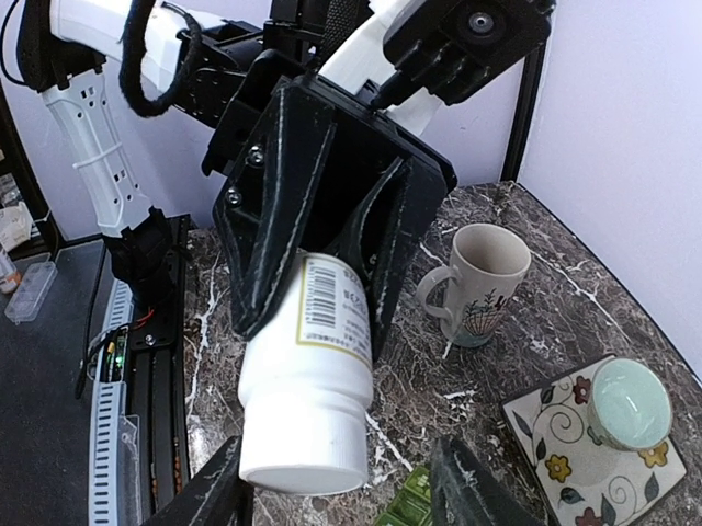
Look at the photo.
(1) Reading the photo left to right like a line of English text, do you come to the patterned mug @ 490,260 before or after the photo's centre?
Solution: after
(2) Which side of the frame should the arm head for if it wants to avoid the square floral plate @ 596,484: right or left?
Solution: left
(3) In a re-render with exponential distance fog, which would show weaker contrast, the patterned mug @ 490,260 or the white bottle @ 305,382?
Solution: the patterned mug
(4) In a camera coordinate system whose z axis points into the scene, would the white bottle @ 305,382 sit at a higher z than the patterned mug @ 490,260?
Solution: no
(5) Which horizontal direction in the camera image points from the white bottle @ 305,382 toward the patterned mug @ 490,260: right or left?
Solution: right
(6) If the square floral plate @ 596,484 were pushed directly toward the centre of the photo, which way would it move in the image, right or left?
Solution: left
